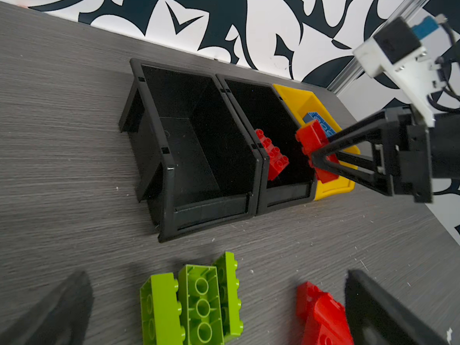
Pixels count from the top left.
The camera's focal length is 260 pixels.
Q: Robot, is the outer black bin at x=199, y=160 under 10cm from your finger tips? Answer in JSON.
A: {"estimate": false}
Q: Robot, is the lime green lego at x=199, y=318 under 8cm from your finger tips? Answer in JSON.
A: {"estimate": false}
Q: Robot, is the yellow bin at x=300, y=99 under 20cm from your finger tips? Answer in JSON.
A: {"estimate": false}
